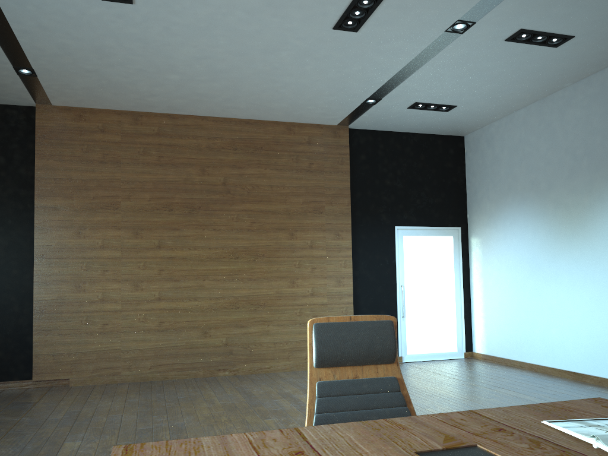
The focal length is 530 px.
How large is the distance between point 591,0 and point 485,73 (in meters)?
1.64

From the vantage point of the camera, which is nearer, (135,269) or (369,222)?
(135,269)

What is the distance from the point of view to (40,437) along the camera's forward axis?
14.7ft

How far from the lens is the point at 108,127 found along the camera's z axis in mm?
7192

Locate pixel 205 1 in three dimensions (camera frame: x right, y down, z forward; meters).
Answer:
(-0.85, -2.16, 4.54)

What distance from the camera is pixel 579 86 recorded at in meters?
6.52

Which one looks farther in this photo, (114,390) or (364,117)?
(364,117)

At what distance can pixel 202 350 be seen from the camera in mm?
7352

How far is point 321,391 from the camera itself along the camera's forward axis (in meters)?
2.12

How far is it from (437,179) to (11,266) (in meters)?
6.44

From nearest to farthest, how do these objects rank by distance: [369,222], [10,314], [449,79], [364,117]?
[449,79] → [10,314] → [364,117] → [369,222]

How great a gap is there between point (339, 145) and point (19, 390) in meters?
5.57

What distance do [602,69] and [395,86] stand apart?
2398 mm

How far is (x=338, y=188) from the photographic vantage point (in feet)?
26.5

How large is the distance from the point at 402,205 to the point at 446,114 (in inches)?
62.0

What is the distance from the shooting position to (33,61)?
223 inches

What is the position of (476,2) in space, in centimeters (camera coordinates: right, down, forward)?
(152, -220, 463)

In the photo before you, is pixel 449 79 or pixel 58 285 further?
pixel 58 285

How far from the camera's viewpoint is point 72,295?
693 cm

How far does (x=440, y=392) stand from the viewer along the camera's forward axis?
5.99 meters

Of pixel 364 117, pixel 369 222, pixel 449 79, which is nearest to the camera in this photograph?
pixel 449 79

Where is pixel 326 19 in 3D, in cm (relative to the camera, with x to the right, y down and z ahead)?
(21, -216, 488)

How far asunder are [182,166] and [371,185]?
9.68 feet
